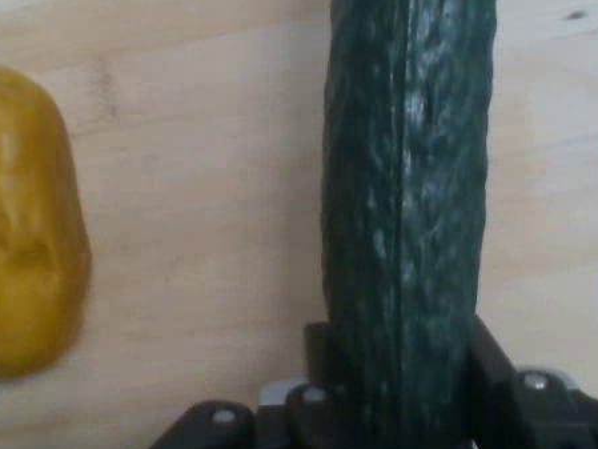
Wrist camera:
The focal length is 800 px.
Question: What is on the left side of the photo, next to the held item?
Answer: A yellow, wrinkled object, perhaps a pepper, is to the left of the cucumber.

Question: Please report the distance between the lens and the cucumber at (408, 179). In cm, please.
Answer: 15.1 centimeters

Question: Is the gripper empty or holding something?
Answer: Holding something

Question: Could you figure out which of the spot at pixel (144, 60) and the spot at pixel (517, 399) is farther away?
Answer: the spot at pixel (144, 60)

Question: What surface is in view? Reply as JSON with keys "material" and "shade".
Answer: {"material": "wood", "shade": "light"}

